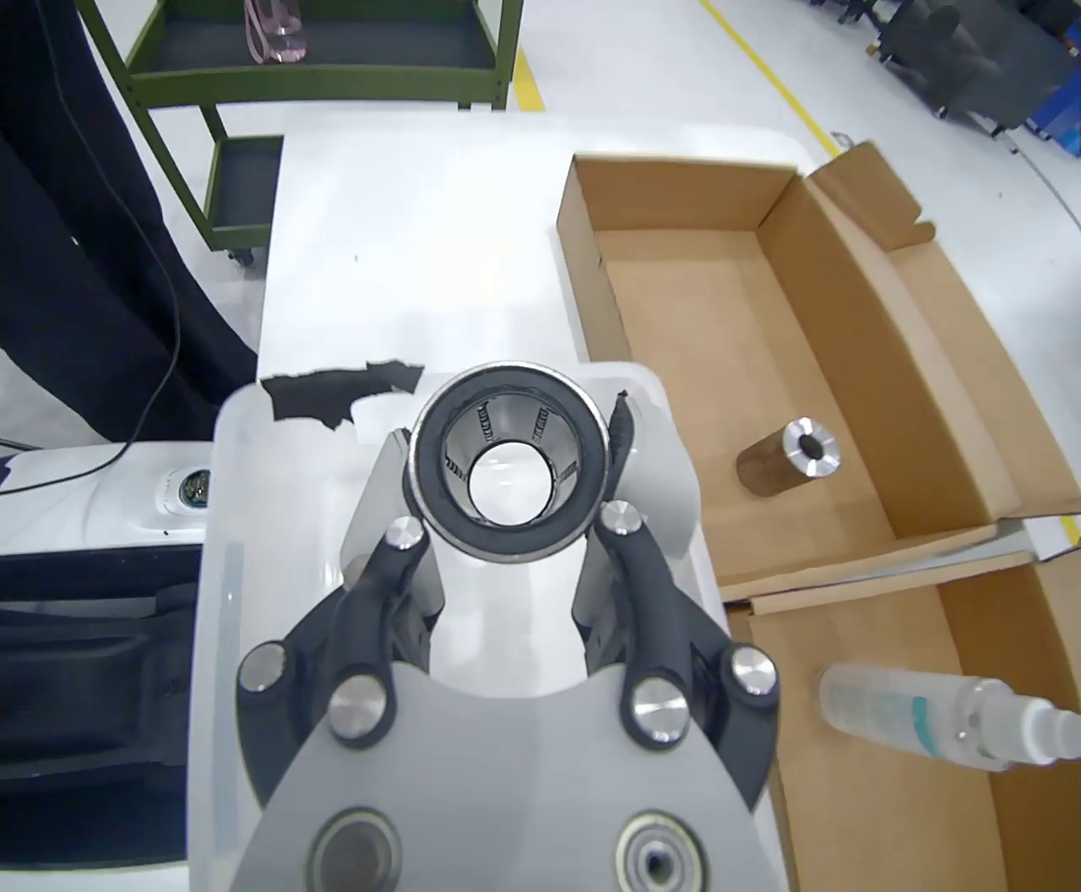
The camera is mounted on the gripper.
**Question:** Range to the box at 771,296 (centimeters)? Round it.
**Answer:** approx. 35cm

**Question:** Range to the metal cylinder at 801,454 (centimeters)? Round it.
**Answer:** approx. 23cm

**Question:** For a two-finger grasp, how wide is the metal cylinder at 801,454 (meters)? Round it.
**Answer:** approx. 0.04m

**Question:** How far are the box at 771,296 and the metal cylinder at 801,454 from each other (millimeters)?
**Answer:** approx. 188mm

